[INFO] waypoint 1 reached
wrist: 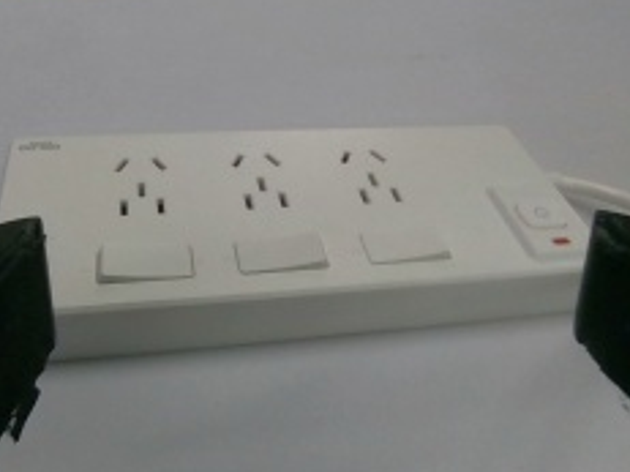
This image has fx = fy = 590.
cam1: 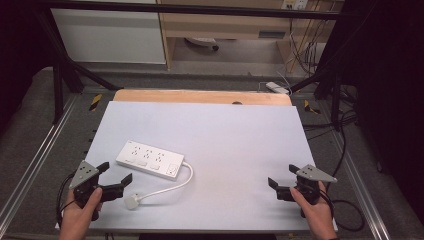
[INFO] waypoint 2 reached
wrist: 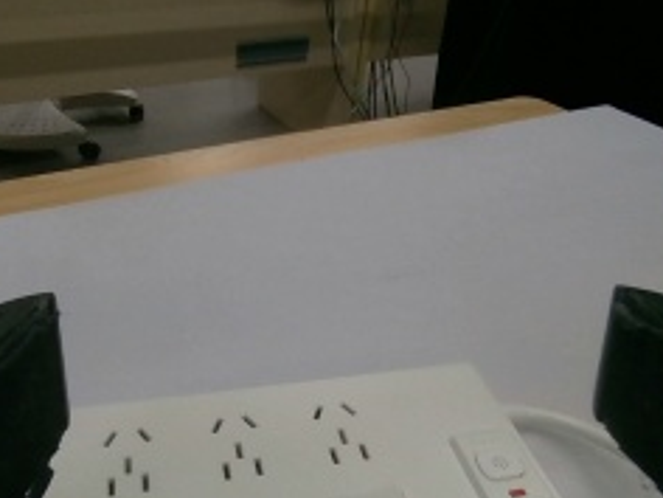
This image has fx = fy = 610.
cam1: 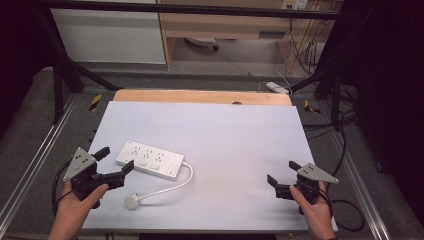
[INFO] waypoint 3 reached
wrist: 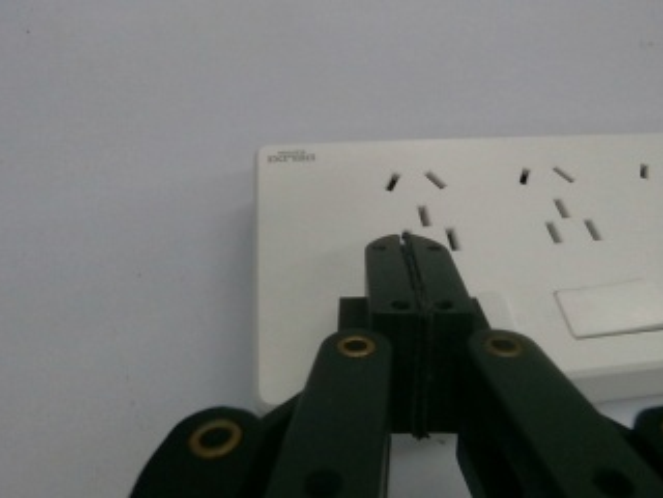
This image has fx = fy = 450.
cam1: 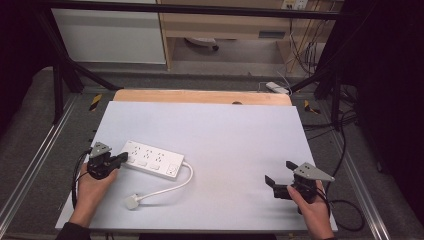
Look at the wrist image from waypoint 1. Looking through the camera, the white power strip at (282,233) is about 203 mm away.
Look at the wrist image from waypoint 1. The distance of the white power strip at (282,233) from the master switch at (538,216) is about 98 mm.
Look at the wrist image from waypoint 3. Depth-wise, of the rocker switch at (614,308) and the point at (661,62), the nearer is the rocker switch at (614,308).
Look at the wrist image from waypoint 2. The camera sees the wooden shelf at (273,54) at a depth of 1604 mm.
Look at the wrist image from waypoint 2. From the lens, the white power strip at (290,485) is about 229 mm away.
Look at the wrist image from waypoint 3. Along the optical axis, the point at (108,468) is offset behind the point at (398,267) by 21 mm.
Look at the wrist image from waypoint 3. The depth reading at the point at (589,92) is 213 mm.
